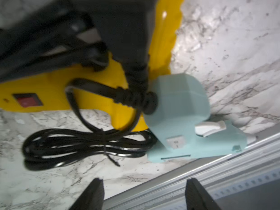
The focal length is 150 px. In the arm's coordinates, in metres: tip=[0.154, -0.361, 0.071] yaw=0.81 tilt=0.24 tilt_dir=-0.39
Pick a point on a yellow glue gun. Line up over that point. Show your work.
Yellow glue gun: at (51, 93)
Where the gripper would land: (138, 146)
Error right in the picture ≈ -0.050 m
Error up in the picture ≈ 0.046 m
Picture right, in the arm's axes = (cos(yaw), sin(yaw)) = (cos(0.81), sin(0.81)) = (0.689, 0.724)
Picture up, in the arm's axes = (-sin(yaw), cos(yaw)) = (-0.724, 0.689)
Move = error right × picture right + error up × picture up = -0.050 × (0.689, 0.724) + 0.046 × (-0.724, 0.689) = (-0.068, -0.005) m
New position = tip + move = (0.154, -0.361) + (-0.068, -0.005) = (0.086, -0.366) m
Length of the move = √((-0.068)² + (-0.005)²) = 0.068 m
Already lined up (within 0.02 m)? 0.068 ≥ 0.02, so no
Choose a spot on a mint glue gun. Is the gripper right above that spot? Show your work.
Mint glue gun: at (178, 102)
Where the gripper would land: (138, 146)
Error right in the picture ≈ 0.018 m
Error up in the picture ≈ 0.054 m
Picture right, in the arm's axes = (cos(yaw), sin(yaw)) = (cos(0.81), sin(0.81)) = (0.689, 0.724)
Picture up, in the arm's axes = (-sin(yaw), cos(yaw)) = (-0.724, 0.689)
Move = error right × picture right + error up × picture up = 0.018 × (0.689, 0.724) + 0.054 × (-0.724, 0.689) = (-0.027, 0.050) m
New position = tip + move = (0.154, -0.361) + (-0.027, 0.050) = (0.127, -0.311) m
Length of the move = √((-0.027)² + 0.050²) = 0.057 m
Lined up (within 0.02 m)? 0.057 ≥ 0.02, so no
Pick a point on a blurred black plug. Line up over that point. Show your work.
Blurred black plug: at (126, 16)
Where the gripper would land: (138, 146)
Error right in the picture ≈ -0.003 m
Error up in the picture ≈ 0.089 m
Picture right, in the arm's axes = (cos(yaw), sin(yaw)) = (cos(0.81), sin(0.81)) = (0.689, 0.724)
Picture up, in the arm's axes = (-sin(yaw), cos(yaw)) = (-0.724, 0.689)
Move = error right × picture right + error up × picture up = -0.003 × (0.689, 0.724) + 0.089 × (-0.724, 0.689) = (-0.067, 0.059) m
New position = tip + move = (0.154, -0.361) + (-0.067, 0.059) = (0.087, -0.302) m
Length of the move = √((-0.067)² + 0.059²) = 0.089 m
Already lined up (within 0.02 m)? 0.089 ≥ 0.02, so no
